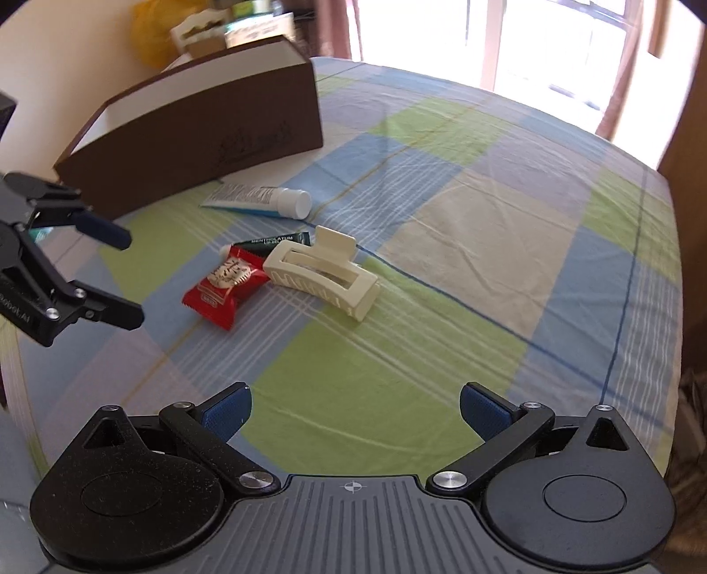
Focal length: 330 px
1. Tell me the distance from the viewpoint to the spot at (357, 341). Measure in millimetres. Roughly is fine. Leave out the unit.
236
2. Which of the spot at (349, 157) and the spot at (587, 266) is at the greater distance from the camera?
spot at (349, 157)
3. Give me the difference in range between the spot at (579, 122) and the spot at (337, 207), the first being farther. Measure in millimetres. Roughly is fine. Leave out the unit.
837
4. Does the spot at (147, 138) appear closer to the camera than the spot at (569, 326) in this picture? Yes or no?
no
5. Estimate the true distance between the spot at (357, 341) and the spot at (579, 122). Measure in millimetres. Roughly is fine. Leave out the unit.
1718
